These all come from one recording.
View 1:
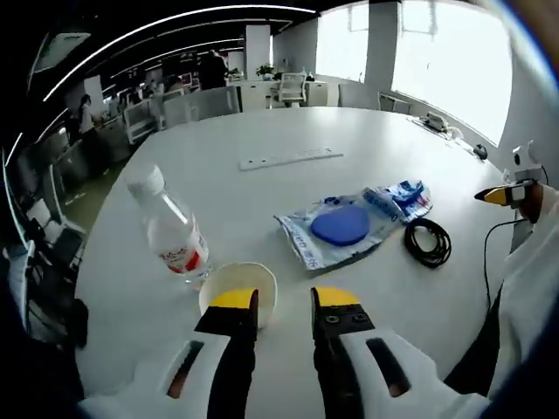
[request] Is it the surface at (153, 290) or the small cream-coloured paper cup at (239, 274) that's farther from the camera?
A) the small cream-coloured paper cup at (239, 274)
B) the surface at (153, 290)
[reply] B
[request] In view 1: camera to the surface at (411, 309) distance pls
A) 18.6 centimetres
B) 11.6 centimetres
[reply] A
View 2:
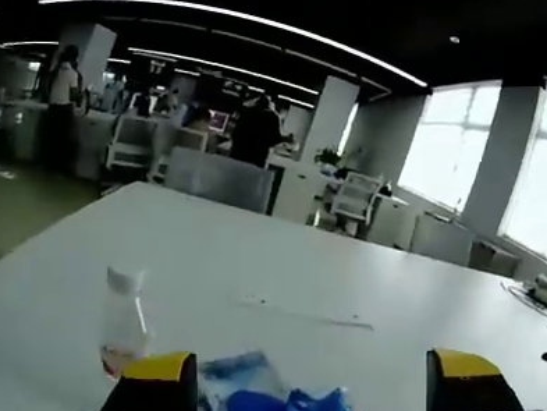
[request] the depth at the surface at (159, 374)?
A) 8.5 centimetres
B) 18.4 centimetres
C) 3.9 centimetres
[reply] A
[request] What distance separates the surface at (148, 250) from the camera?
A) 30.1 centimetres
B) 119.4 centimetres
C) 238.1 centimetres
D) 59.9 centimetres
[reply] D
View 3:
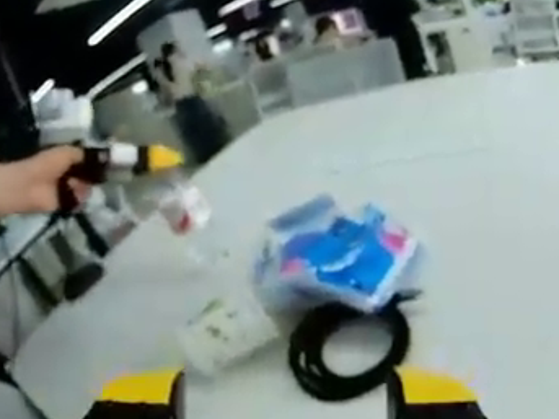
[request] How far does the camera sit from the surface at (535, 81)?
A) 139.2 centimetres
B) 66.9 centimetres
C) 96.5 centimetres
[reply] B
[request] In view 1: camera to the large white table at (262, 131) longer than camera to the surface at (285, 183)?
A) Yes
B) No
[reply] A
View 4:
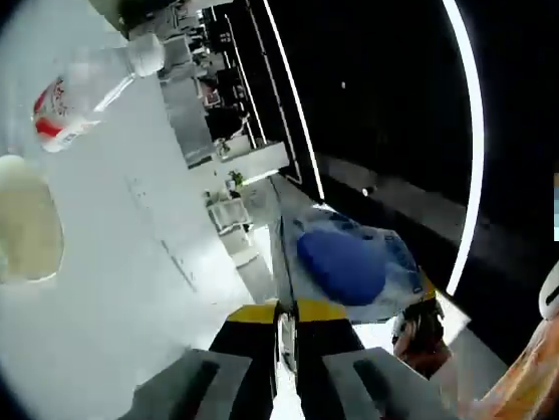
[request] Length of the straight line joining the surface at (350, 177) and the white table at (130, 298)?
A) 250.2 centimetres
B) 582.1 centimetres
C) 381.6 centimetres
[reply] C
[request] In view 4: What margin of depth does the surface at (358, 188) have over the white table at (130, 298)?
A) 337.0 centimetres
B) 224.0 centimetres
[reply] A
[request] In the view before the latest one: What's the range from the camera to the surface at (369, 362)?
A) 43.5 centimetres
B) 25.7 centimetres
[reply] B
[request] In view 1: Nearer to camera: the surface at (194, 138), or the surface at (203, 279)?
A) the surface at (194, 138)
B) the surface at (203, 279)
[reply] B
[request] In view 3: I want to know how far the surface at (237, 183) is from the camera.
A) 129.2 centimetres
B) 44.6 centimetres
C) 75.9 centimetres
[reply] C
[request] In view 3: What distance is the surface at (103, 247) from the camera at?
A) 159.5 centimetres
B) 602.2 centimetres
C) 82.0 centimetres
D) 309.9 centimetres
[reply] C
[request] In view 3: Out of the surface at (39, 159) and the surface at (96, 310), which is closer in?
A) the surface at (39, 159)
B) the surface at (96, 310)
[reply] A
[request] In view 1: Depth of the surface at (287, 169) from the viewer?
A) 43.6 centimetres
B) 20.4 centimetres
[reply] A
